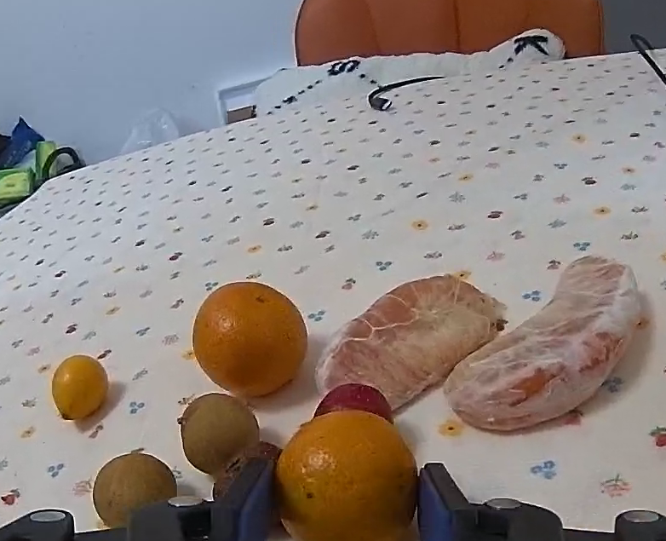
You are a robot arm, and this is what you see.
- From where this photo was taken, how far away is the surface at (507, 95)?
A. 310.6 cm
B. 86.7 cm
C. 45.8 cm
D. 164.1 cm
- C
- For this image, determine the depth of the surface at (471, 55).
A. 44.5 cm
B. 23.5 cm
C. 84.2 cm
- C
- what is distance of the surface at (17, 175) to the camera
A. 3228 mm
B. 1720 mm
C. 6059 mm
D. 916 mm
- B
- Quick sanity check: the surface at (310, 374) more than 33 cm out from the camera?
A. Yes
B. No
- B
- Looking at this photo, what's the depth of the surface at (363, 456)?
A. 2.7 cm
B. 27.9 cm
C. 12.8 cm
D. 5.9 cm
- C
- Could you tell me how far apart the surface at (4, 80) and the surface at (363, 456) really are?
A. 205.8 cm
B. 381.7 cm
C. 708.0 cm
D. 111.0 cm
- A
